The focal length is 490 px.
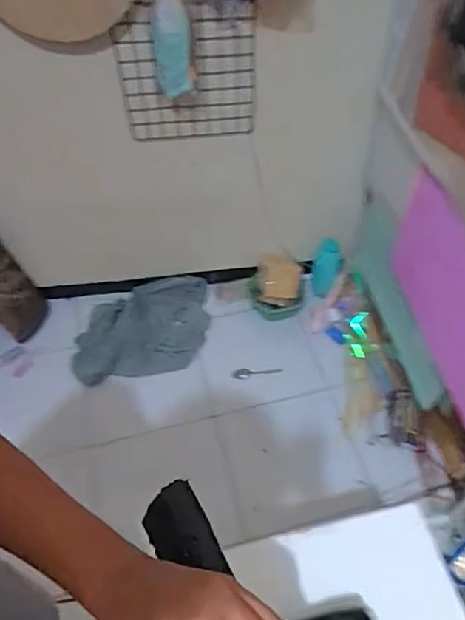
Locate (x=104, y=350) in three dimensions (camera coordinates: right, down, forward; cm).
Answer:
(-42.9, 13.8, 166.0)

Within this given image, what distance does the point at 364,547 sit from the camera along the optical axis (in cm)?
68.0

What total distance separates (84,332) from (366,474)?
3.304 feet

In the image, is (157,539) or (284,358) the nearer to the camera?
(157,539)

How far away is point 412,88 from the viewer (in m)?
1.265

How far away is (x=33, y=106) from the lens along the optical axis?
1304 mm

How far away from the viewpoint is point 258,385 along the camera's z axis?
5.371ft

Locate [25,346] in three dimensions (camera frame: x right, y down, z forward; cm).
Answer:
(-69.7, 12.3, 167.4)

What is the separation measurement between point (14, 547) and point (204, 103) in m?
1.182

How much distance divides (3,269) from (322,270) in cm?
105.6

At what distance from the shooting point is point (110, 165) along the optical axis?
148.4 centimetres

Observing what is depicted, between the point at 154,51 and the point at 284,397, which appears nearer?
the point at 154,51

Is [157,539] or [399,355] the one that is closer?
[157,539]

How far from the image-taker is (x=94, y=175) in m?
1.529

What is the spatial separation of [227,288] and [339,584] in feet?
4.124

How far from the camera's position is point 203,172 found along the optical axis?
4.983ft

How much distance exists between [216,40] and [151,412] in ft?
3.517

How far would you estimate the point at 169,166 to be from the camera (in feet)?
4.855

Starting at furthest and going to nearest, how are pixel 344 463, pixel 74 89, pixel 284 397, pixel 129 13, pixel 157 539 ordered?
pixel 284 397 → pixel 344 463 → pixel 74 89 → pixel 129 13 → pixel 157 539

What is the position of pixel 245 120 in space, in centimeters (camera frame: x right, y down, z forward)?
(3.8, -52.6, 139.0)

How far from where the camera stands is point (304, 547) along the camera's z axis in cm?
68.3

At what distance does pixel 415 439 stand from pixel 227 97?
1.122m

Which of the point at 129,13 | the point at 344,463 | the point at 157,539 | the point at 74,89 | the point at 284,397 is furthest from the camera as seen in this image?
the point at 284,397
